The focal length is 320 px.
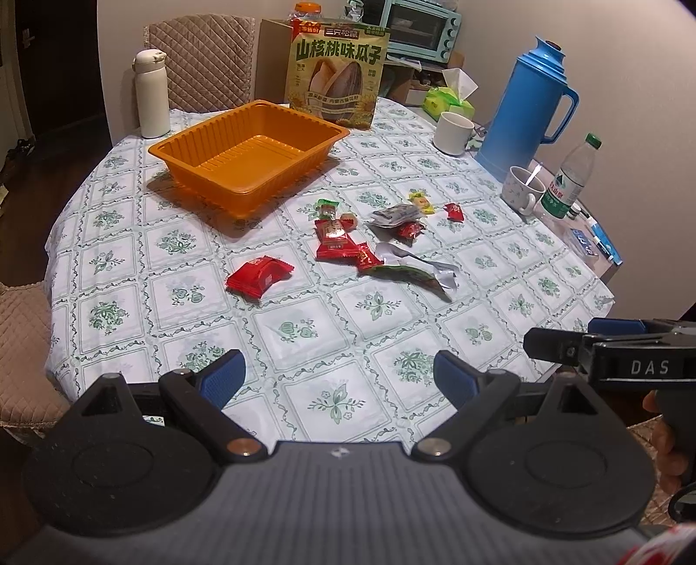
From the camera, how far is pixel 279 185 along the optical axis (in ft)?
1.534

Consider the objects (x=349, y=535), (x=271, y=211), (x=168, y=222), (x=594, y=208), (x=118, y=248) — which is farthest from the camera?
(x=594, y=208)

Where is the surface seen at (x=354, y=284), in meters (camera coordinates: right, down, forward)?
(0.018, 0.012, 0.394)

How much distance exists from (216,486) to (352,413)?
0.856 ft

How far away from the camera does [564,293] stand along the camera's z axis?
1.497ft

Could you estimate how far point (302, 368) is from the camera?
309 millimetres

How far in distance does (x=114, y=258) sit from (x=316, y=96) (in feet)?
1.677

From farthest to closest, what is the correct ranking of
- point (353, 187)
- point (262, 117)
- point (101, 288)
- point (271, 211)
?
point (262, 117), point (353, 187), point (271, 211), point (101, 288)

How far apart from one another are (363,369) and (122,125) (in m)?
1.558

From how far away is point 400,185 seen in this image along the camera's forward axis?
56.0 centimetres

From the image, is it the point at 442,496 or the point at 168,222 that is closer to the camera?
the point at 442,496

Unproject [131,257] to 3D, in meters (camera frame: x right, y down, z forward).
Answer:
(-0.268, -0.022, 0.356)

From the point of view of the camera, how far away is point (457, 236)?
49.4 centimetres

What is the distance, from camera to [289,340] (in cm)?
32.7

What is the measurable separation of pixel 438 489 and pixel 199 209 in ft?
1.517

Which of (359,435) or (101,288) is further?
(101,288)

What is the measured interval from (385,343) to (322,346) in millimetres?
70

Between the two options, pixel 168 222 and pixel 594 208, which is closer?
pixel 168 222

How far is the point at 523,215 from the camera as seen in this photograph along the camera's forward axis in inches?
23.06

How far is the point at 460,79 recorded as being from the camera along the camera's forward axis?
2.484 ft

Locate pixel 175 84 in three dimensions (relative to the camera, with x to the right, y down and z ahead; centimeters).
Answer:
(-63.3, -73.5, 97.9)

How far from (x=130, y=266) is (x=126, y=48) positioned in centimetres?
125.9

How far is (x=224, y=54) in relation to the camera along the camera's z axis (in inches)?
39.00
